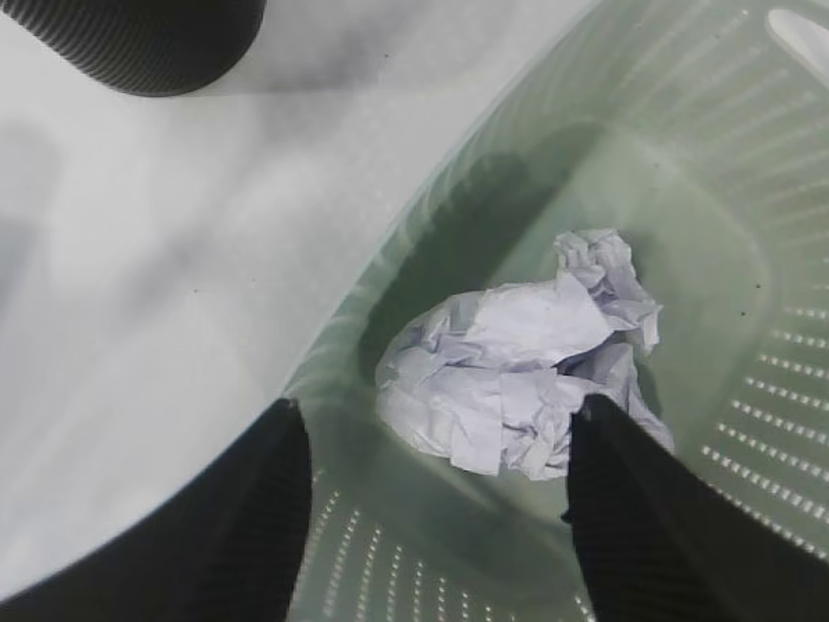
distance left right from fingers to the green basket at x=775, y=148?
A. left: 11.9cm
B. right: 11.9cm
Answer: B.
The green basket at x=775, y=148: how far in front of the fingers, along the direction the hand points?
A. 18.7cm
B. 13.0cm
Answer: B.
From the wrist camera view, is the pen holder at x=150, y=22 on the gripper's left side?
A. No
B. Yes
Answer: B.
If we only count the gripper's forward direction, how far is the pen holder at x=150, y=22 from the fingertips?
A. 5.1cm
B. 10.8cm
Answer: B.
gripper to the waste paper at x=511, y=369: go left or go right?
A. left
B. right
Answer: B.
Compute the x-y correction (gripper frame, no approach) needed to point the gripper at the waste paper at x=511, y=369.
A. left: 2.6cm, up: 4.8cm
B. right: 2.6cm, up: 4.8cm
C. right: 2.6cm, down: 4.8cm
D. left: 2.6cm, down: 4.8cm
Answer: C.
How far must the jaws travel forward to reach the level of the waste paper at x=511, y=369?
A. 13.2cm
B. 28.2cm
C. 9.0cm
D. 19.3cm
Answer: C.
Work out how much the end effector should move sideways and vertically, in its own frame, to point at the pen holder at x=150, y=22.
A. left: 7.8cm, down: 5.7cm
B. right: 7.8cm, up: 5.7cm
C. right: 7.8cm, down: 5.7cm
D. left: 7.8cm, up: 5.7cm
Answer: D.
